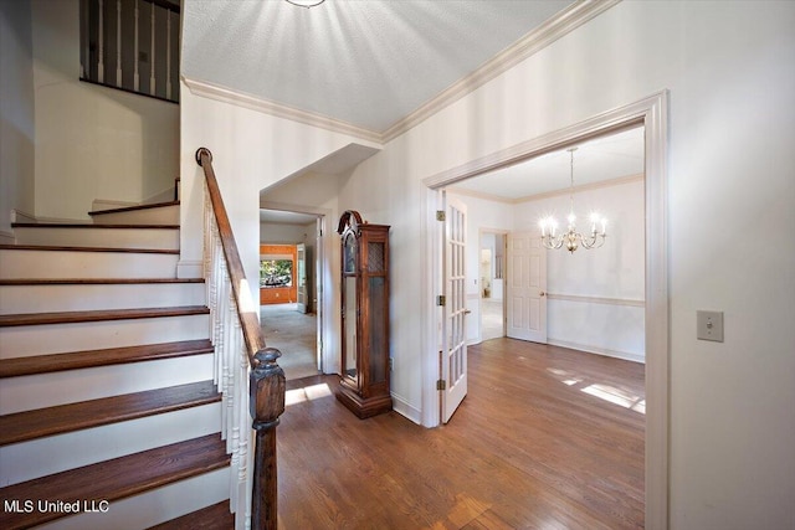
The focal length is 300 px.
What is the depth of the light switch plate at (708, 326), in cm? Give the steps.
Edge pixels: (709, 310), (709, 341)
Real size ≈ 12.3 cm
Size in pixels = 341 − 310 = 31 px
Depth = focal length × real size ÷ size in pixels = 300 × 12.3 ÷ 31 = 119.0 cm
